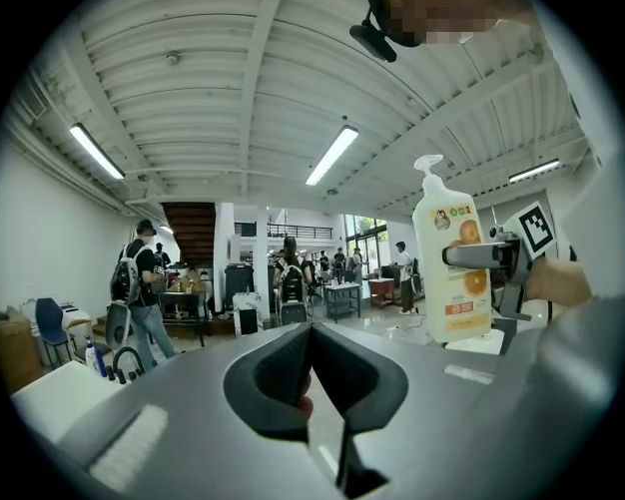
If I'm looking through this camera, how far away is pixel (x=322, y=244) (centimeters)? 431 cm
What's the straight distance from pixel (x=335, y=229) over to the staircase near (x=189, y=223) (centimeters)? 400 cm
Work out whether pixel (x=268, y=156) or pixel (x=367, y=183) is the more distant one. pixel (x=367, y=183)
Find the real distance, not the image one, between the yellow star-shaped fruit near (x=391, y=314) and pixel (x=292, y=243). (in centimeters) can't see any yellow star-shaped fruit
